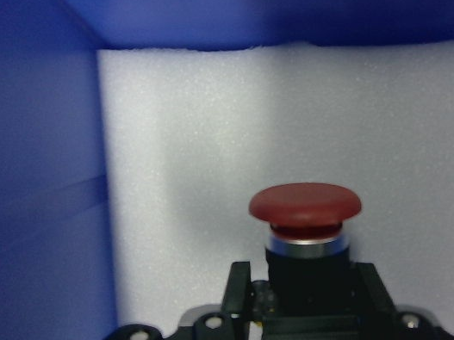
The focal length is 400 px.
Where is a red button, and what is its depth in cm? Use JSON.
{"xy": [302, 211], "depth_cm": 14.2}
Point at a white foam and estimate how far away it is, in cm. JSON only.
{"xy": [400, 125], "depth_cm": 19.5}
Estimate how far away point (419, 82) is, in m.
0.19
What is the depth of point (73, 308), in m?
0.18
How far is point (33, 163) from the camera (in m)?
0.16
